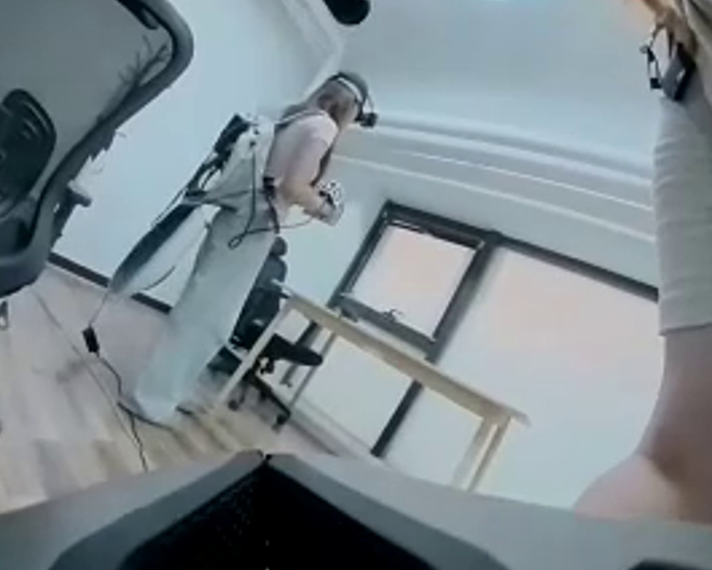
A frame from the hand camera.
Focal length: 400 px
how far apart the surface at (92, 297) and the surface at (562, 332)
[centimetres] 302.5 cm
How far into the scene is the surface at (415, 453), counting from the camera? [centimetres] 253.7 cm
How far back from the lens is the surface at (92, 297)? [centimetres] 234.8 cm
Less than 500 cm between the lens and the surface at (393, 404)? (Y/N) Y
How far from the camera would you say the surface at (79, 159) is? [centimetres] 63.1 cm
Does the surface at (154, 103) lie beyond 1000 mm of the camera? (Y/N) Y
